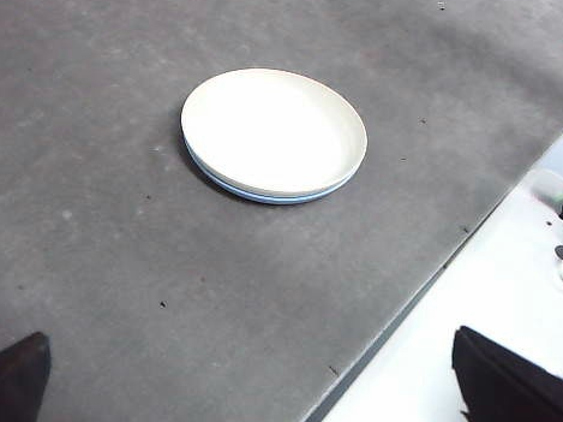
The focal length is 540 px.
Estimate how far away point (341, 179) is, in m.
0.565
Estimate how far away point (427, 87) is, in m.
0.715
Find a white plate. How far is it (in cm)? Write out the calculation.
Pixel: (270, 131)
Endpoints: (182, 110), (363, 155)
Span in the image = √((363 − 182)² + (155 − 110)²) = 187 px
Real span ≈ 20.2 cm
Depth = focal length × real span ÷ span in the image = 540 × 20.2 ÷ 187 = 58.3 cm
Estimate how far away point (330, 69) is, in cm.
71.5
